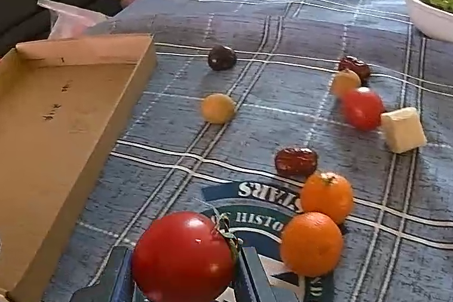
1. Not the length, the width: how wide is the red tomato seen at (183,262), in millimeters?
30
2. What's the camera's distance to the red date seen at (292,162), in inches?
9.6
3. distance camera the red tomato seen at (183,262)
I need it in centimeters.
10.5
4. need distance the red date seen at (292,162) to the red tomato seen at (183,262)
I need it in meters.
0.160
